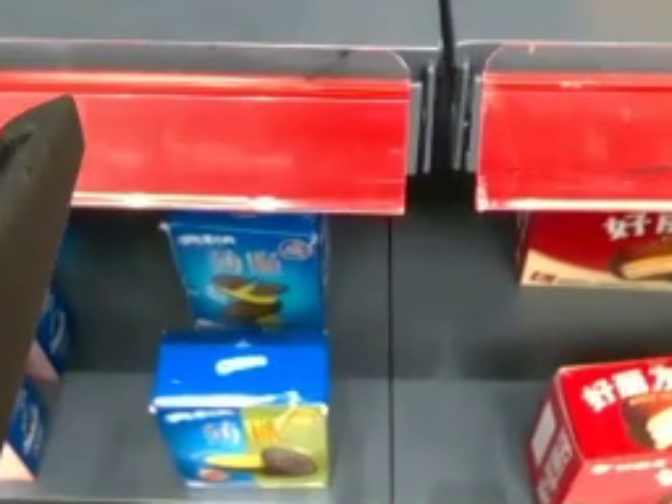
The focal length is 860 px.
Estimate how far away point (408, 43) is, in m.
0.232
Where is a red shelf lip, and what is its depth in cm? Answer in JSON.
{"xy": [206, 140], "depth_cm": 23.6}
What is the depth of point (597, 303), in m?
0.636
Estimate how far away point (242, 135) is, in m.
0.234
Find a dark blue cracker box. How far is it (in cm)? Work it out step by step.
Pixel: (240, 405)
Endpoints: (153, 409), (326, 409)
Apparent span = 326 - 153 = 173 px
Real span ≈ 9.3 cm
Distance = focal length * real span / apparent span = 860 * 9.3 / 173 = 46.2 cm
